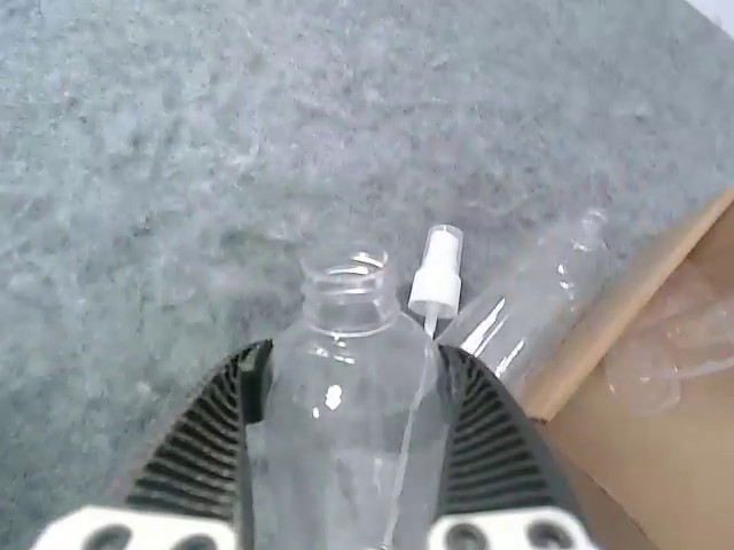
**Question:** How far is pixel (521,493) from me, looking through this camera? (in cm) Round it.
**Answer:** 8 centimetres.

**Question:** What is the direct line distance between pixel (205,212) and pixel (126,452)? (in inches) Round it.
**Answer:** 4 inches.

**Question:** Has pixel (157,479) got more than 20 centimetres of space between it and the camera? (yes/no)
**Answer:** No.

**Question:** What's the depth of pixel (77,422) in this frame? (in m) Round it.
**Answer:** 0.21 metres.

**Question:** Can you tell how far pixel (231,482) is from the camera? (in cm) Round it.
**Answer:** 9 centimetres.

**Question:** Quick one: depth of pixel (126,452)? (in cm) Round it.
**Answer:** 21 centimetres.

